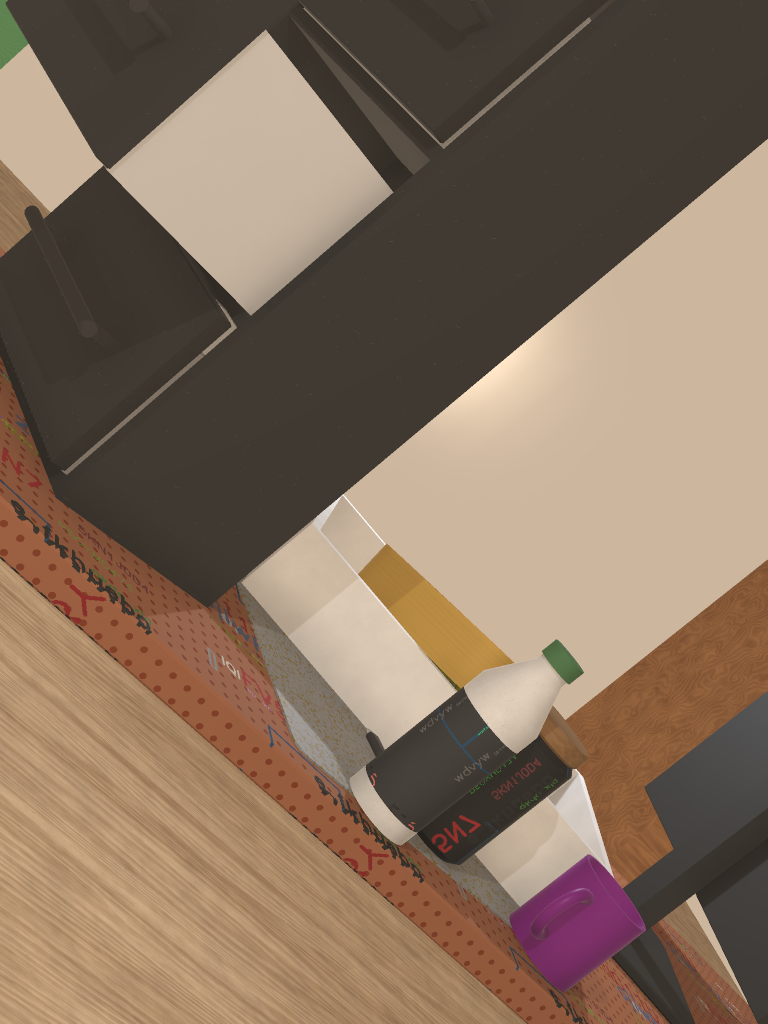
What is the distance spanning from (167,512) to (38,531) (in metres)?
0.127

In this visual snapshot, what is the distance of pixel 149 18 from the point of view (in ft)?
2.592

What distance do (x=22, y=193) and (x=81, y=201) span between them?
14.258ft

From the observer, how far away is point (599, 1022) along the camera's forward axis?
3.669 ft

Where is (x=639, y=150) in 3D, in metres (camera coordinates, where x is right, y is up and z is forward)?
(0.165, 0.233, 0.909)

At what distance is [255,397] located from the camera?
90.7 centimetres

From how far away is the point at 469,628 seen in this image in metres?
1.176

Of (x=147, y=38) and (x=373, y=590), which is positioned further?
(x=373, y=590)

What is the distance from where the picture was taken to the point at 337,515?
137.5 centimetres

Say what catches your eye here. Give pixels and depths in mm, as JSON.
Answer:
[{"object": "tray", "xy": [431, 619], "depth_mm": 1196}, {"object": "mug", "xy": [576, 923], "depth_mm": 1065}]

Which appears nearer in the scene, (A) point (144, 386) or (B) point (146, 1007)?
(A) point (144, 386)

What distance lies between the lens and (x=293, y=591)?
1.131 meters

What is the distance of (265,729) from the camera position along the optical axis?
0.922m

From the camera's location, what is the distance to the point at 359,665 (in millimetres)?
1136

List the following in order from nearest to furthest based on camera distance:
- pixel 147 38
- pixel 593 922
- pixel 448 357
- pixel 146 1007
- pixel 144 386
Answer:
pixel 147 38, pixel 144 386, pixel 448 357, pixel 593 922, pixel 146 1007

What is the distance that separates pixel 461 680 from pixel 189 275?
42.7cm

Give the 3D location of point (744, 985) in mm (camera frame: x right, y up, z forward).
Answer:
(312, -410, 1220)

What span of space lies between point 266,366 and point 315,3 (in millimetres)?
290
